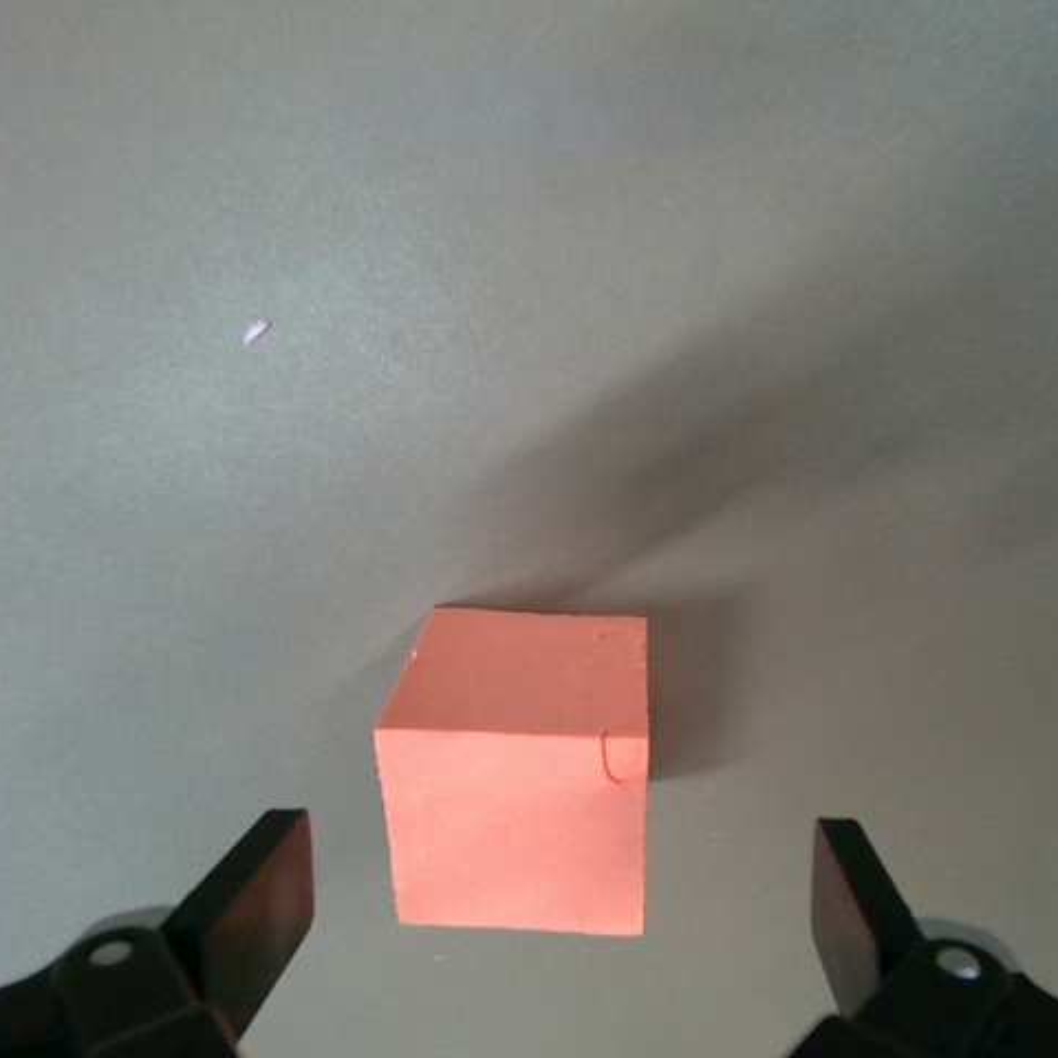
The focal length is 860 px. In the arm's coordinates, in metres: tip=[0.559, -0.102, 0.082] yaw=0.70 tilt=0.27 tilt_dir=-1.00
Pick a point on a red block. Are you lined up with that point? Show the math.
Red block: at (514, 721)
Spot straight below the gripper: (576, 762)
Offset right in the image ≈ -0.015 m
Offset up in the image ≈ 0.009 m
Image right, in the arm's axes = (cos(yaw), sin(yaw)) = (cos(0.70), sin(0.70)) = (0.765, 0.644)
Image up, in the arm's axes = (-sin(yaw), cos(yaw)) = (-0.644, 0.765)
Move = offset right × image right + offset up × image up = -0.015 × (0.765, 0.644) + 0.009 × (-0.644, 0.765) = (-0.017, -0.003) m
Target = tip + move = (0.559, -0.102) + (-0.017, -0.003) = (0.542, -0.105) m
Distance to move = √((-0.017)² + (-0.003)²) = 0.017 m
Lined up (within 0.02 m)? 0.017 < 0.02, so yes
